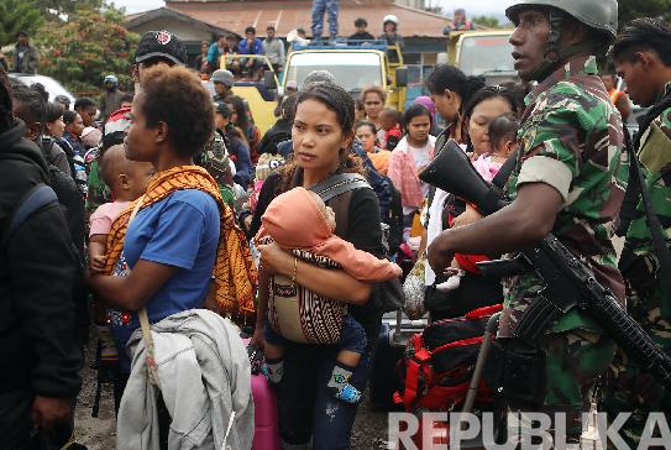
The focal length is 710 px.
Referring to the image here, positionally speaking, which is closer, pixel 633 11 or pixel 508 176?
pixel 508 176

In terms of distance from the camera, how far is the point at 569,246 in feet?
8.09

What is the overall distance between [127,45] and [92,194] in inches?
780

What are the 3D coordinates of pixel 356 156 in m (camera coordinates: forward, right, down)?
(3.06, 0.09, -0.29)

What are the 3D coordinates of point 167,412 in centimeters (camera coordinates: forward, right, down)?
(241, -58, 65)

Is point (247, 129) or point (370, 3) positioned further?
point (370, 3)

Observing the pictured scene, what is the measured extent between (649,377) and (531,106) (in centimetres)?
133

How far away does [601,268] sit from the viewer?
2481 mm

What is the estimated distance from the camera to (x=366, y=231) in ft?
9.02

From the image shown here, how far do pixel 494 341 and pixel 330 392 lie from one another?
66 cm

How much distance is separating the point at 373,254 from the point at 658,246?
1099 millimetres

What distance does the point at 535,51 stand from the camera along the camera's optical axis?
2.48m

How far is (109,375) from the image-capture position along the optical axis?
268 cm

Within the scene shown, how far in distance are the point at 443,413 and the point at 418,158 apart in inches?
136

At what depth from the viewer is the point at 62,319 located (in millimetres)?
2089

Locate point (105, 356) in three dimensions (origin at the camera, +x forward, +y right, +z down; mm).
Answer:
(2624, -869, 497)

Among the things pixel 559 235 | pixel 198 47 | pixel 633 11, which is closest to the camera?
pixel 559 235

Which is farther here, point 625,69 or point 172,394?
point 625,69

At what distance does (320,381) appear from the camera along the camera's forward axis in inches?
110

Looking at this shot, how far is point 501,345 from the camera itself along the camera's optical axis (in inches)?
98.9

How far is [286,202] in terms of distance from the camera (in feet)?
8.40

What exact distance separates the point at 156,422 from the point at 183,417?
144 mm

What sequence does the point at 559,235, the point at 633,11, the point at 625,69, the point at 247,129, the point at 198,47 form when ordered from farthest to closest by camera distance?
the point at 633,11, the point at 198,47, the point at 247,129, the point at 625,69, the point at 559,235
